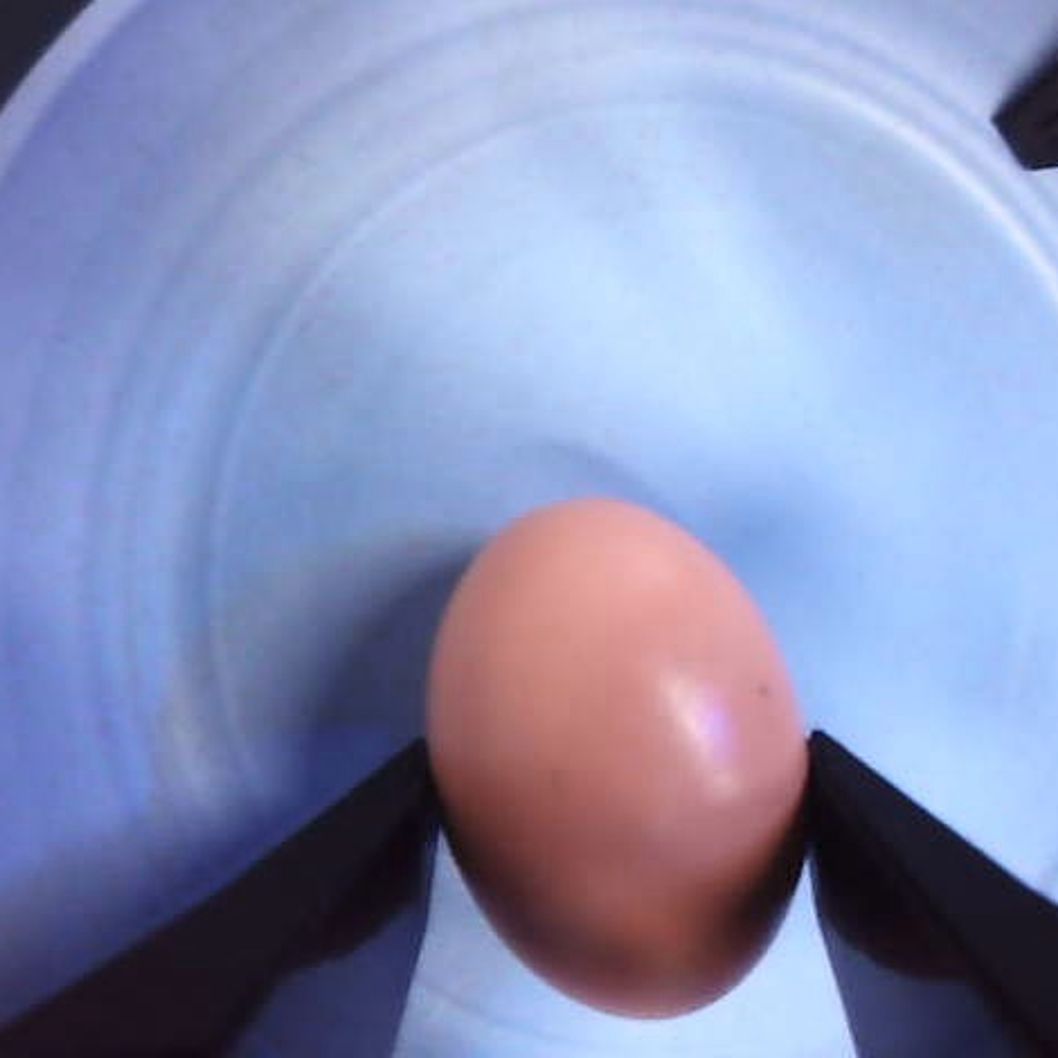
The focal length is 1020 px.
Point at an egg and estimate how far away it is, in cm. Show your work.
Location: (617, 741)
Edge pixels: (558, 506), (680, 1011)
Size in the image = √((680 - 558)² + (1011 - 506)²) = 520 px
Physical size ≈ 5.2 cm
Distance from the camera = focal length · physical size / size in the image = 1020 · 5.2 / 520 = 10.2 cm
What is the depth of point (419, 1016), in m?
0.132
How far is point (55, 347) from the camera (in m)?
0.104
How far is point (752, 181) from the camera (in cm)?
14.0
